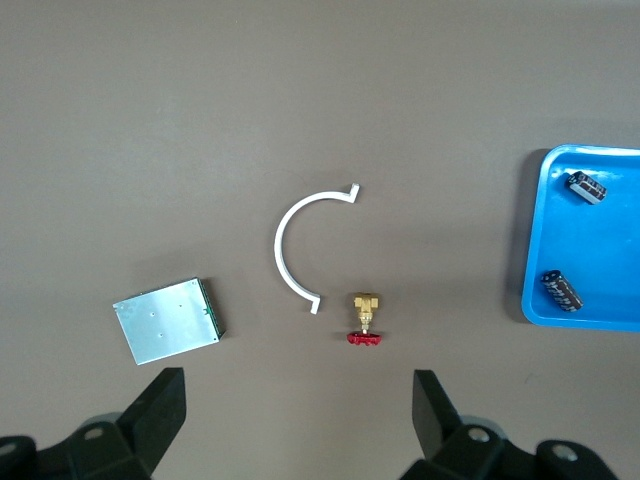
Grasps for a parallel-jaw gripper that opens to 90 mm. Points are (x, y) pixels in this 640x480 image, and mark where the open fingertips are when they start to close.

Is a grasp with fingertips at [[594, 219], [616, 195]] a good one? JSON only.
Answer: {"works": false, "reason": "misses"}

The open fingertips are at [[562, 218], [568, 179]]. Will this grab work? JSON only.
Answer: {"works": false, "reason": "finger_hits_object"}

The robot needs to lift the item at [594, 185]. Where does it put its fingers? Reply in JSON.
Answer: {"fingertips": [[576, 207], [584, 168]]}

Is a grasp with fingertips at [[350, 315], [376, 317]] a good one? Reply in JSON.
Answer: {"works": true}

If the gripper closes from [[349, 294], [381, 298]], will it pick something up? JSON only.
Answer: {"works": true}

